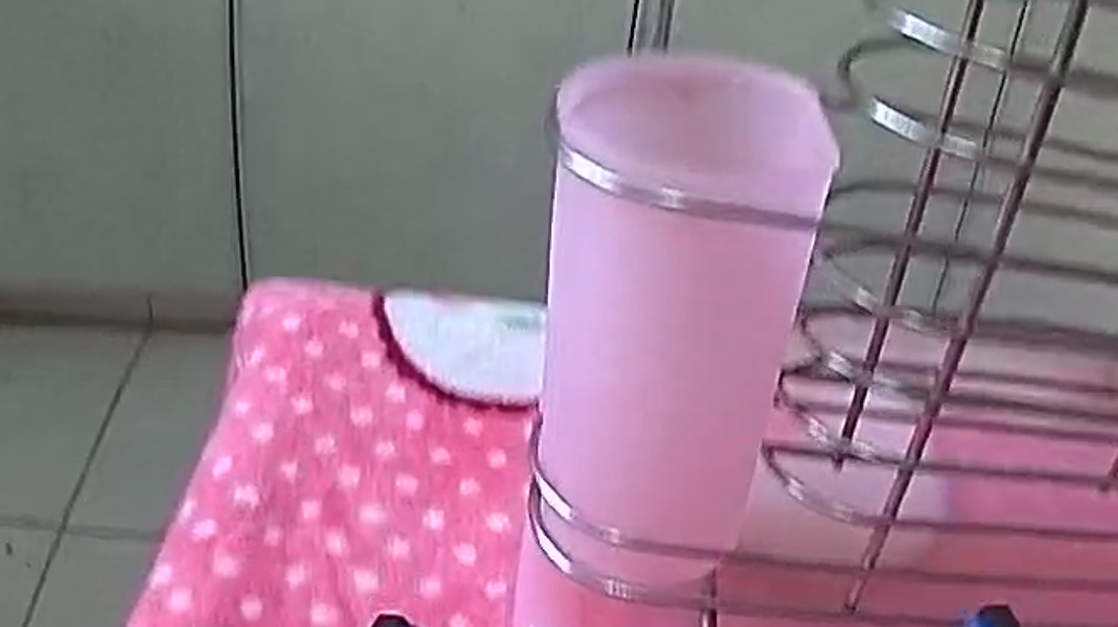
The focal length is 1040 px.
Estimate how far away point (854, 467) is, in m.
0.33
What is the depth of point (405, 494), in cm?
32.9
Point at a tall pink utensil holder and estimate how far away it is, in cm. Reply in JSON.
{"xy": [668, 346], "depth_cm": 22.3}
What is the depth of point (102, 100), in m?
0.92
